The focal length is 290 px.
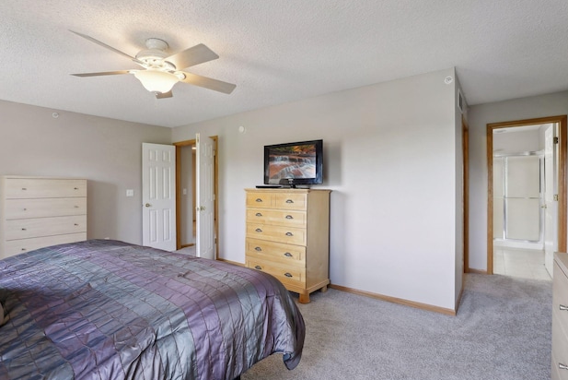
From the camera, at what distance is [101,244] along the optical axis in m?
2.46

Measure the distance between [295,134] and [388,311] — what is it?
2.32 metres

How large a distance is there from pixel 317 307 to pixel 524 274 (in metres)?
3.13

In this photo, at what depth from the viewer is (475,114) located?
4034mm

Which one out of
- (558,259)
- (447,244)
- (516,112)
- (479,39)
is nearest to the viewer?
(558,259)

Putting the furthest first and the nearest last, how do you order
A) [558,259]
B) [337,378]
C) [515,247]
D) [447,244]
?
[515,247] → [447,244] → [337,378] → [558,259]

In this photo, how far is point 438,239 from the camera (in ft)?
9.16

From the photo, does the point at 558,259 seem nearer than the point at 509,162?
Yes

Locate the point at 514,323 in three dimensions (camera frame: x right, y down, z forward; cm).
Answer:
(204, 118, 254)

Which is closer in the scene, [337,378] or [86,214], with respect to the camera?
[337,378]

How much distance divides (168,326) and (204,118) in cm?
412

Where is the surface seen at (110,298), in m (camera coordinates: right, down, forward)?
(-0.80, 0.50, 1.34)

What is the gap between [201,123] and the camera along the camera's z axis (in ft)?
16.5

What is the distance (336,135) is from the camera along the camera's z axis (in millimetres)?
3428

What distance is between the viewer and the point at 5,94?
11.5 ft

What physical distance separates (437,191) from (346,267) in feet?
4.30

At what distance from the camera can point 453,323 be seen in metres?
2.55

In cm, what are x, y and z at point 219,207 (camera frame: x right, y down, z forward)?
(-105, 30, 474)

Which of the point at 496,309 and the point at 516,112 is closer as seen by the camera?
the point at 496,309

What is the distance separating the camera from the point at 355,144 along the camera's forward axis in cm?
329

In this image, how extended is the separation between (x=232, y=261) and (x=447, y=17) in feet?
13.1

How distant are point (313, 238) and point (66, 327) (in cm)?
236

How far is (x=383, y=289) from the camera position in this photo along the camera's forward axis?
123 inches
